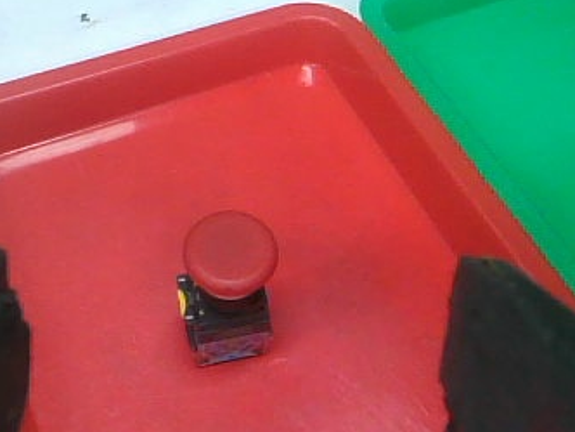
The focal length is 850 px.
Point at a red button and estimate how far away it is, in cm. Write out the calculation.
Location: (229, 247)
Endpoints: (199, 222), (261, 285)
Size in pixels = sqrt((261 - 199)**2 + (285 - 222)**2) = 88 px
Real size ~ 3.6 cm
Depth = focal length * real size / size in pixels = 850 * 3.6 / 88 = 34.8 cm
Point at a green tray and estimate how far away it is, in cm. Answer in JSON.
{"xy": [570, 51], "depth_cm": 53.3}
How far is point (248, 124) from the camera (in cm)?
48.0
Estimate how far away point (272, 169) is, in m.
0.46
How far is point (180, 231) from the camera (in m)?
0.43
